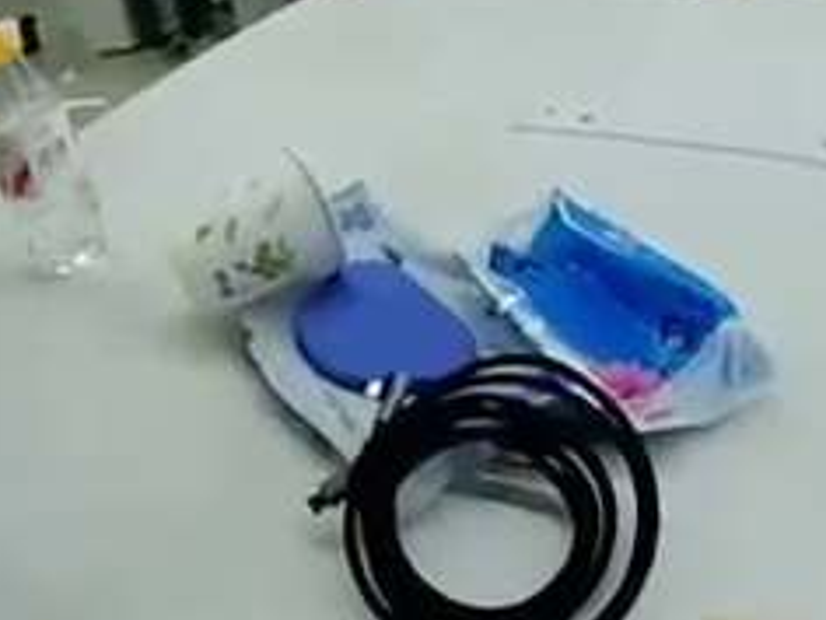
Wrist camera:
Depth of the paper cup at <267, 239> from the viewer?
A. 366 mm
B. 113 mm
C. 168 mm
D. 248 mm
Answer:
A.
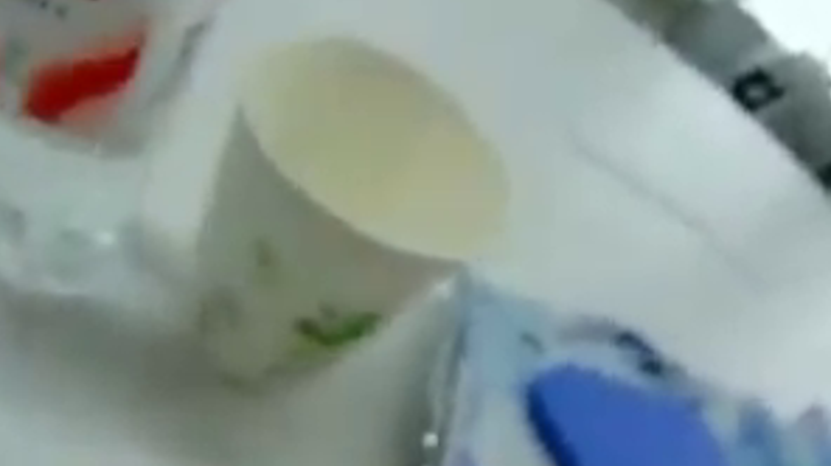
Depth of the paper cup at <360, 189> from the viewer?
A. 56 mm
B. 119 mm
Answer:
B.
